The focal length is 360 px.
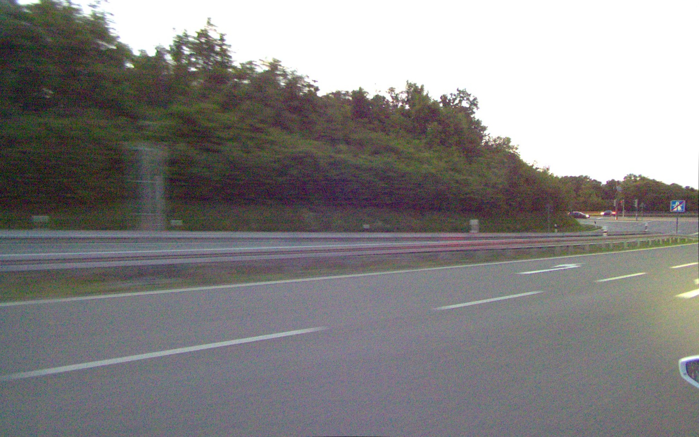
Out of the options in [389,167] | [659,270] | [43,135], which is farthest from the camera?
[389,167]

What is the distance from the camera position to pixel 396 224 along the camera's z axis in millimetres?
27847

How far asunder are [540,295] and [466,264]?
17.3ft

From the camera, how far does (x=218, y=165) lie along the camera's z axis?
2208 centimetres

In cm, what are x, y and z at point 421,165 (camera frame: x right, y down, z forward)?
(642, -497, 3302)

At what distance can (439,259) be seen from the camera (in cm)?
1386

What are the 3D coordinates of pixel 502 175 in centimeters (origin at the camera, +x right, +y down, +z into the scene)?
(1774, -521, 4228)

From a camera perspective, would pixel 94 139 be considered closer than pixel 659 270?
No

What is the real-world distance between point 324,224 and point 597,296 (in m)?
18.4

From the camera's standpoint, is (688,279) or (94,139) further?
(94,139)

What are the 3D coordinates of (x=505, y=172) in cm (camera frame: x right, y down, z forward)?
(1625, -496, 3798)

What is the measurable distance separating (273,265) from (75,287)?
4700 mm

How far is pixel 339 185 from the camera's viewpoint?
2716cm

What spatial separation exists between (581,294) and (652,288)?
235 cm

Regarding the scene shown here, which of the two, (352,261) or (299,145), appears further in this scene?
(299,145)

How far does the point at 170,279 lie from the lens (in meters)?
9.20

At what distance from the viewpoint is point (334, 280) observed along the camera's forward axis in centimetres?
904

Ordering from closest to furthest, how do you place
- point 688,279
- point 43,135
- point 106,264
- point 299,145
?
point 106,264, point 688,279, point 43,135, point 299,145

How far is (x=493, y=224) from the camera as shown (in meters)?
35.3

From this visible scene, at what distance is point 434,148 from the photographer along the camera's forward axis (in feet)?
132

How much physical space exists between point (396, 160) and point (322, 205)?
8.44 metres

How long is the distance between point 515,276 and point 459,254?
5.03 m

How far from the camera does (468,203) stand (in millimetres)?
35025
